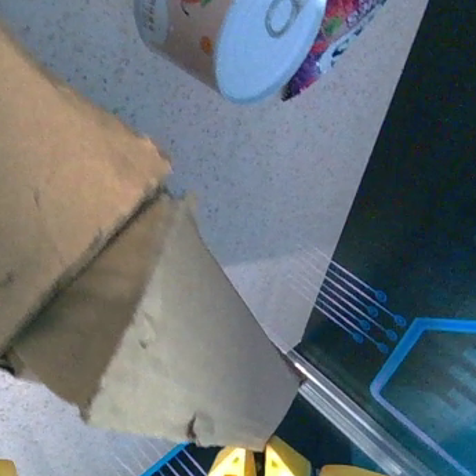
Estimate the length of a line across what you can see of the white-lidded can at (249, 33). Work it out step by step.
True size ≈ 9.3 cm
Edge pixels: (140, 33), (316, 33)
Size in the image = 316 - 140 = 176 px
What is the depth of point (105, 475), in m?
0.714
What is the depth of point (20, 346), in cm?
11.2
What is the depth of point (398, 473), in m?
0.876
